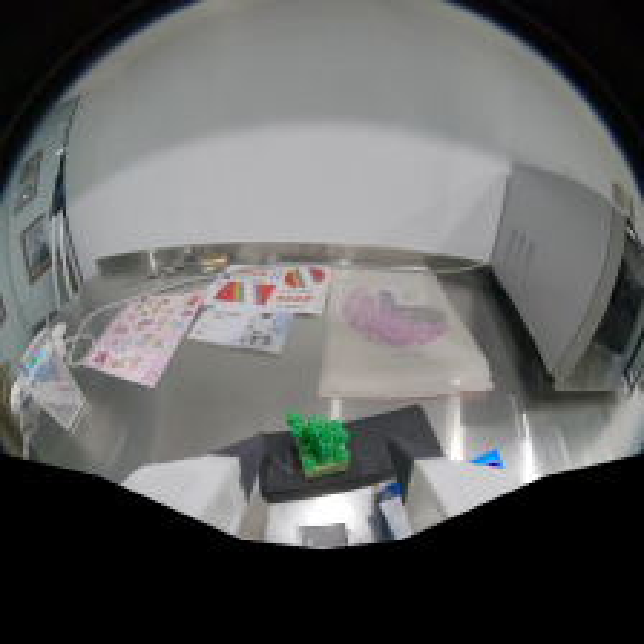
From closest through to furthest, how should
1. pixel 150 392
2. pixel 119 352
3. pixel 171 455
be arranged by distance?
pixel 171 455
pixel 150 392
pixel 119 352

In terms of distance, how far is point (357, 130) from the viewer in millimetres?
351

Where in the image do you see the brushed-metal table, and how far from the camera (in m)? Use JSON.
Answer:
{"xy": [217, 403], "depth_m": 0.251}

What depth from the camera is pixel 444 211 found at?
0.426m

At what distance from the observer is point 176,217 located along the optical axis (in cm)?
48.8

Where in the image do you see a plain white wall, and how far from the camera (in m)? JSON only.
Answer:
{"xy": [303, 159], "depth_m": 0.399}

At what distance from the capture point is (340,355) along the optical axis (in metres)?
0.301

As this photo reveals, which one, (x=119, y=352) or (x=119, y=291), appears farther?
(x=119, y=291)

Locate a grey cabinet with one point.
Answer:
(553,280)

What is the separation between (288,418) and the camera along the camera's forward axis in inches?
5.92

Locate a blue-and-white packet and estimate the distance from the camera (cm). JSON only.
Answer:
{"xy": [487, 458], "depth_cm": 14.7}

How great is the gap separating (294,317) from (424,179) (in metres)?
0.356

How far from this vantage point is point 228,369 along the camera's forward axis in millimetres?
291

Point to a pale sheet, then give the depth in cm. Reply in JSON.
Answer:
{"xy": [242, 329], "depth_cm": 34.7}

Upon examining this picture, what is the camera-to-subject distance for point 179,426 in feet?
0.730

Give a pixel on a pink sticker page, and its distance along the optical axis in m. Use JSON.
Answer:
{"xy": [136, 334], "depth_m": 0.335}

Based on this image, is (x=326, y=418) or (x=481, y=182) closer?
(x=326, y=418)

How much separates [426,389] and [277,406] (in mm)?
166

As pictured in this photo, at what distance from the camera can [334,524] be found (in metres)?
0.152

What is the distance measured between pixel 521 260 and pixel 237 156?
573 mm

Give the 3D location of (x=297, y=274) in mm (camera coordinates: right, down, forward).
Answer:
(-47, -94, 472)

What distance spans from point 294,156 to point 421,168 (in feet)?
0.788

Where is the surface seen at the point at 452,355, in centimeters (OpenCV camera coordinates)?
(17.0, 4.1, 29.4)
